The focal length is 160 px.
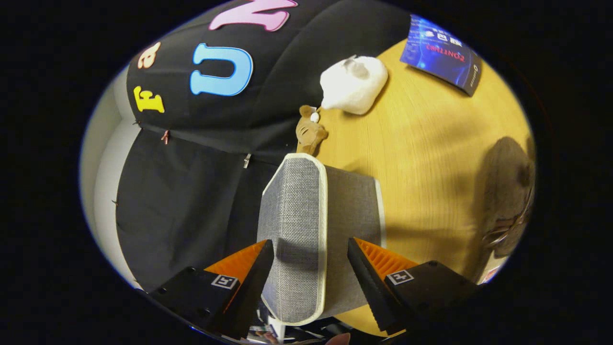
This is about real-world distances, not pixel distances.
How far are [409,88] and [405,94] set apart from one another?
0.062 feet

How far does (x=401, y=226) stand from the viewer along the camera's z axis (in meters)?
0.20

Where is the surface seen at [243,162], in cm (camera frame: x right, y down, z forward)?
(-46.4, -12.8, 101.0)

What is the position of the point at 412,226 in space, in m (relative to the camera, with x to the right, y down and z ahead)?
(0.149, 0.081, 0.187)

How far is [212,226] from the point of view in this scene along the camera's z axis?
2.724ft

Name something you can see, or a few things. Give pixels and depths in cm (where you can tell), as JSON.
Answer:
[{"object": "blue booklet", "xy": [440, 52]}, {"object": "small brown plush toy", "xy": [308, 132], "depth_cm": 51.2}, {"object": "grey woven-fabric storage box", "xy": [297, 225], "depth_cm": 16.5}, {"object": "light wooden desk", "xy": [431, 158], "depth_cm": 18.0}]

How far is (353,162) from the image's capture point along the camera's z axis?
0.36m

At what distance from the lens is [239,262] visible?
9.3cm

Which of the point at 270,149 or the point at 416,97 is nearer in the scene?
the point at 416,97

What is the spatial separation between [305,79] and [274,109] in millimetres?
256

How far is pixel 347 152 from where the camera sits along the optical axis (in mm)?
387

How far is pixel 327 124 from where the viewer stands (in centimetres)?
52.2

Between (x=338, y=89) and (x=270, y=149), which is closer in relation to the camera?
(x=338, y=89)

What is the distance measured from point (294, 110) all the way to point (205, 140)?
69.1 centimetres

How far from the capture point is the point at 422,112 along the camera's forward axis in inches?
7.62

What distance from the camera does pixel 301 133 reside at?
1.771 feet

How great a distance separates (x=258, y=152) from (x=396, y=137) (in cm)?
95.3
